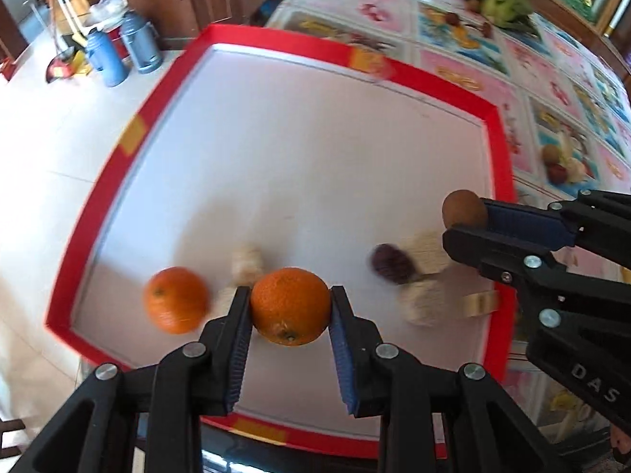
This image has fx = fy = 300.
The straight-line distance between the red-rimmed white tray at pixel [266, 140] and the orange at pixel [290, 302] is 12.3 cm.
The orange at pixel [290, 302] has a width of 2.9 cm.
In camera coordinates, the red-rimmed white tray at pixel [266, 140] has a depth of 19.1 cm.
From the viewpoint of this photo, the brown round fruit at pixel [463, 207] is 12.1 cm away.
